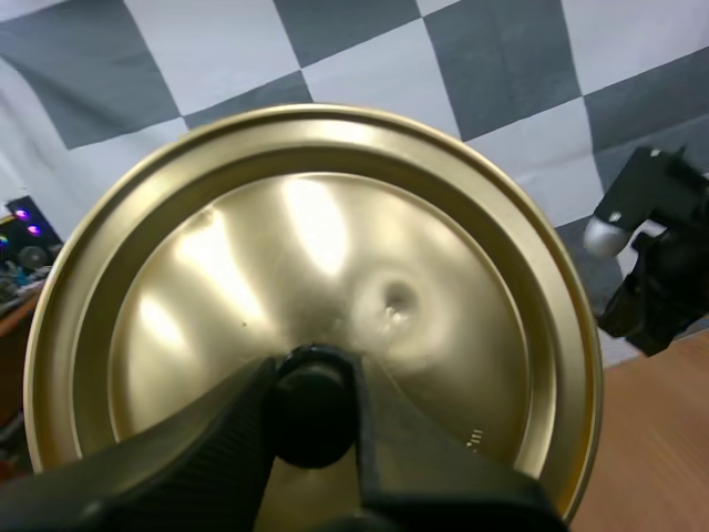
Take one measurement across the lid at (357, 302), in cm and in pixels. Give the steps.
Physical span ≈ 17.9 cm
Opposite edges: (51, 275), (594, 324)
Span in the image = √((594 - 51)² + (324 - 275)²) = 545 px
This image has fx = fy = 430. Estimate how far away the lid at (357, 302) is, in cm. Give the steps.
Depth = focal length × physical span / span in the image = 430 × 17.9 / 545 = 14.1 cm
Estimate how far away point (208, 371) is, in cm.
14.8
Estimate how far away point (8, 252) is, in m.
3.371
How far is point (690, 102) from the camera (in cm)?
52.8
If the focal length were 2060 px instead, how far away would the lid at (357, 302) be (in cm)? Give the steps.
Depth = focal length × physical span / span in the image = 2060 × 17.9 / 545 = 67.7 cm
